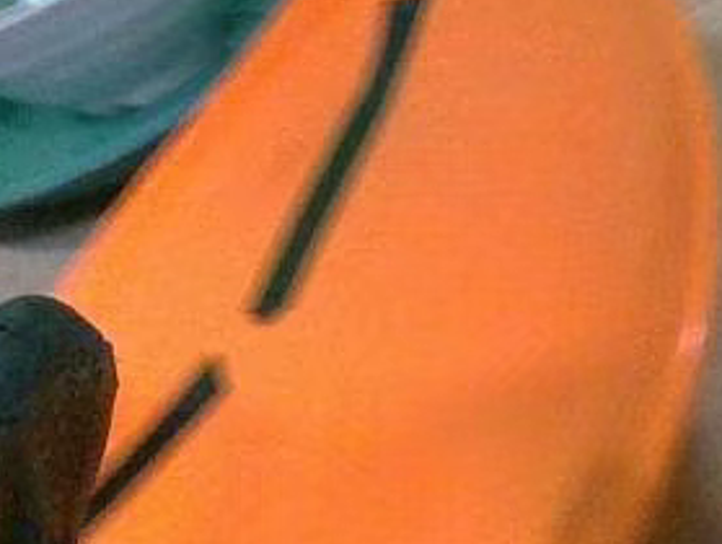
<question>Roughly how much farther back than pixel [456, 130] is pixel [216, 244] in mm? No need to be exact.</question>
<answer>about 56 millimeters</answer>
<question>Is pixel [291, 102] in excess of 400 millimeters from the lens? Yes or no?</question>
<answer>no</answer>
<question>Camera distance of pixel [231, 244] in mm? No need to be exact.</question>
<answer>about 280 millimeters</answer>
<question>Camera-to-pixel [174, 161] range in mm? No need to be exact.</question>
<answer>about 309 millimeters</answer>
